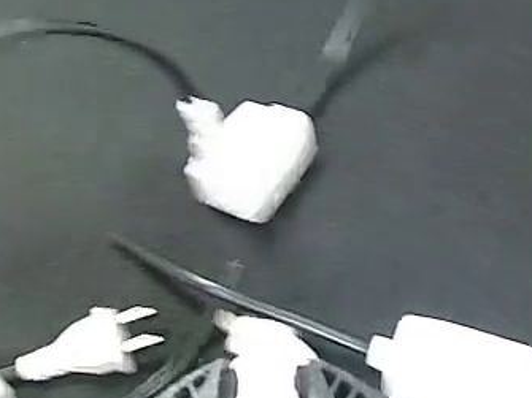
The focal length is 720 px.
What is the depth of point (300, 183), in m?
0.31
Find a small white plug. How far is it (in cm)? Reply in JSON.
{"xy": [94, 346], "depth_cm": 26.6}
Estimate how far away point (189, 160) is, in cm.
32.2
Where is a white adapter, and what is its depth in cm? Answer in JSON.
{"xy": [253, 153], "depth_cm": 29.0}
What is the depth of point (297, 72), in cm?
34.3
